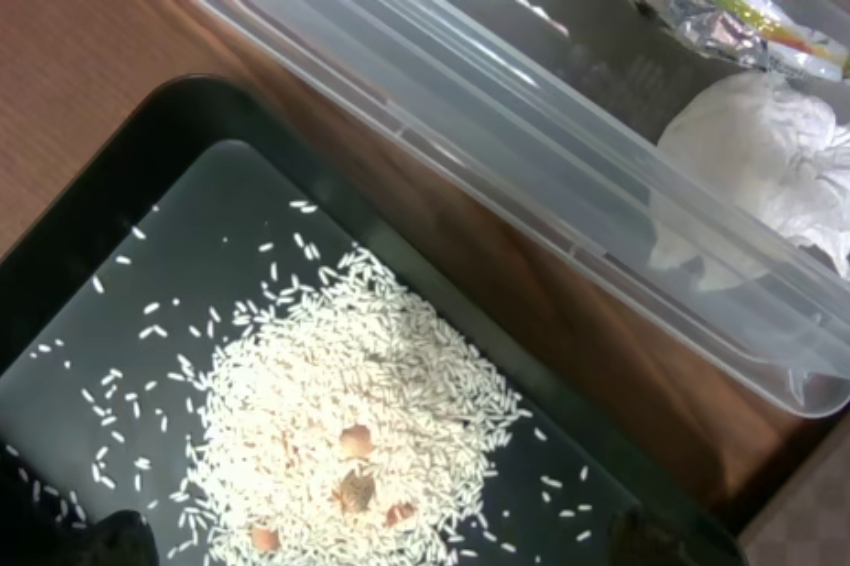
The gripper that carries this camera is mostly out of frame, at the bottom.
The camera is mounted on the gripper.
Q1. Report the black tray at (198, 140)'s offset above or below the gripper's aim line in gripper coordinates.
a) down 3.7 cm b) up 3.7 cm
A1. b

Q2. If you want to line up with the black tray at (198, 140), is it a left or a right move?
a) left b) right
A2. a

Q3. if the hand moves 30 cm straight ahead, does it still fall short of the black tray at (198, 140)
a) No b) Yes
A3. a

